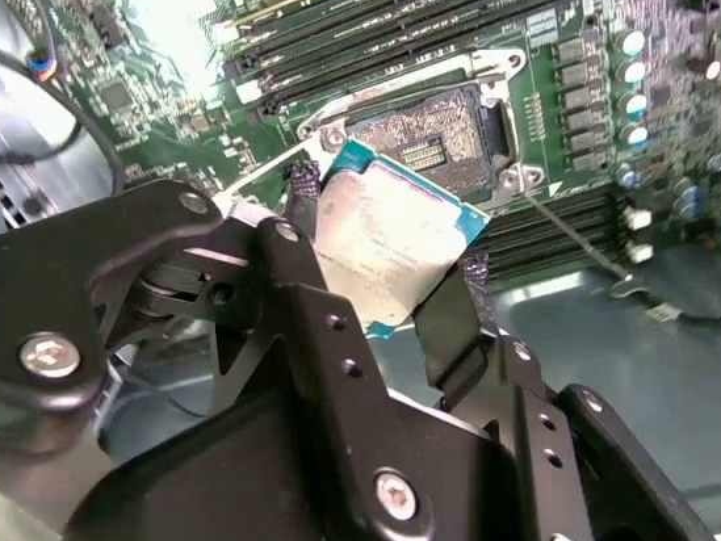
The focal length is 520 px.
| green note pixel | no green note visible |
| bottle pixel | bottle not found |
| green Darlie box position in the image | not in the image |
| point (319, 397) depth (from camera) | 7 centimetres |
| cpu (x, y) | (388, 244) |
